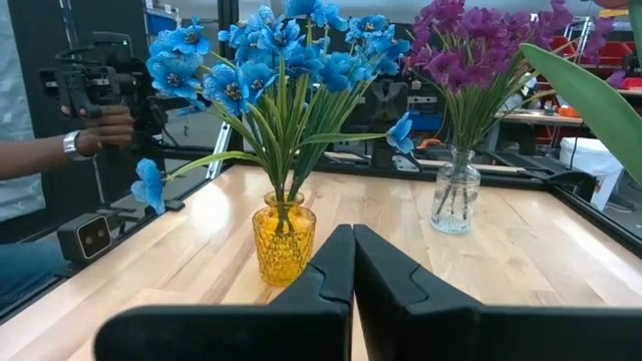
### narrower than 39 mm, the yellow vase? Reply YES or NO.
NO

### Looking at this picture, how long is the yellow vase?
97 mm

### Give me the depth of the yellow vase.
351 mm

